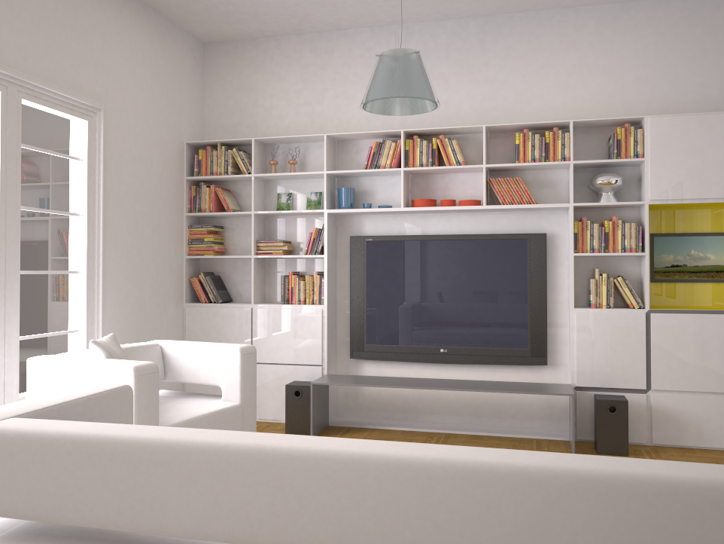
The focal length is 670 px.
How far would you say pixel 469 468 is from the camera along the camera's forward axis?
1.59m

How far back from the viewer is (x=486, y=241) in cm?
555

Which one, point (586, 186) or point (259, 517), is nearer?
point (259, 517)

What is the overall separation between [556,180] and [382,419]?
98.6 inches

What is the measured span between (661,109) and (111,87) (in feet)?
14.1

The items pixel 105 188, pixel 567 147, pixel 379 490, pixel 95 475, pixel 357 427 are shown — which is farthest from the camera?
pixel 357 427

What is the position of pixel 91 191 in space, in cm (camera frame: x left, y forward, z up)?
(194, 475, 57)

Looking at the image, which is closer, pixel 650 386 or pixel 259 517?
pixel 259 517

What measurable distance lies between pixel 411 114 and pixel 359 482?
2.83 metres

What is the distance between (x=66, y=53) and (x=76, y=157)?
2.31 ft

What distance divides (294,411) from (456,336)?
147cm

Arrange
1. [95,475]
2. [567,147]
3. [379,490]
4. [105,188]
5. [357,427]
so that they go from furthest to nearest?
[357,427]
[567,147]
[105,188]
[95,475]
[379,490]

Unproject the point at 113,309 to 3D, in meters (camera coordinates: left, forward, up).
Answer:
(1.87, 5.00, -0.28)

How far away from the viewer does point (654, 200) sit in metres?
5.04

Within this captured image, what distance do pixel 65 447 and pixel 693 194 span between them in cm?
463

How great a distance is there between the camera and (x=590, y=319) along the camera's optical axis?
5.14 metres

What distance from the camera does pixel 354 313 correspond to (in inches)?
229

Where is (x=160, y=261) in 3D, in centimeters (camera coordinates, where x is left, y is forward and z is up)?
(171, 563, 9)

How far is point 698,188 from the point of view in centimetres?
495

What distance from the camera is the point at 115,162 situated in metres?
5.01

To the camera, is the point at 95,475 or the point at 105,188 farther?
the point at 105,188

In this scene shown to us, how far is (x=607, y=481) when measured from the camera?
1.51 meters

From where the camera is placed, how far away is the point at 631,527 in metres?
1.50
